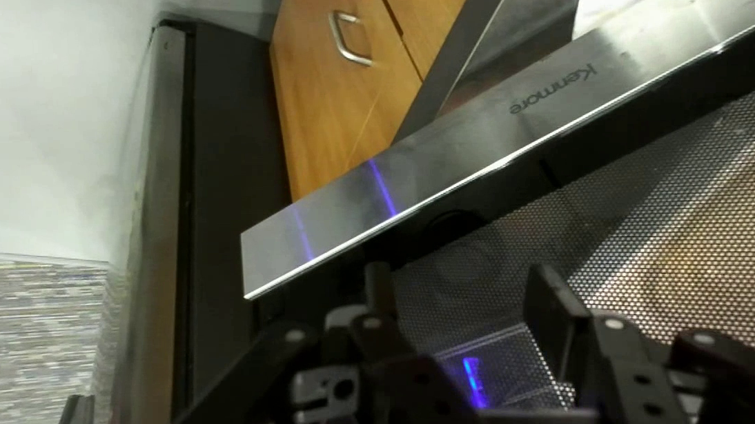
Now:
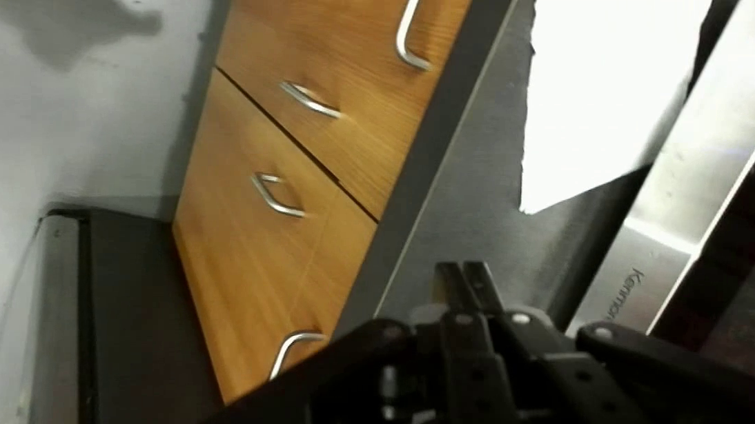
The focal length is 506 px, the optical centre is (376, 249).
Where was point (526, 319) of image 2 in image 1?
on the gripper
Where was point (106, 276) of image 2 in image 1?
[209, 92]
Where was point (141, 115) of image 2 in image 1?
out of view
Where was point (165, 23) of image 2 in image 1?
out of view
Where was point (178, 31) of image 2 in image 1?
out of view
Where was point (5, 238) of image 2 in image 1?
[125, 43]
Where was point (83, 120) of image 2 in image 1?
out of view
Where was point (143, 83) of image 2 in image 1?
out of view
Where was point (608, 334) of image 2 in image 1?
on the gripper
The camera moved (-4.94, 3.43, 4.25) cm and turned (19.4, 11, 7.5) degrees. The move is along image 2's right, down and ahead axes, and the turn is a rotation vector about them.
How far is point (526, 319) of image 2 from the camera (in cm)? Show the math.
Same point in image 1: it moves with the camera, so can't triangulate
Depth ~ 12.8 cm
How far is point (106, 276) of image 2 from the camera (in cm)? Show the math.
Same point in image 1: (209, 92)
Lens distortion: small
Without the rotation = (209, 92) rotated by (-19.4, -11, -7.5) degrees = (92, 293)
Parallax in y = 293 - 276 = 17 px
Pixels from centre = 293 - 249 = 44 px
Depth = (focal length * move down - pixels from centre * move ahead) / parallax = (506 * 3.43 - 44 * 4.25) / 17 = (1735.58 - 187) / 17 = 1548.58 / 17 = 91.1 cm
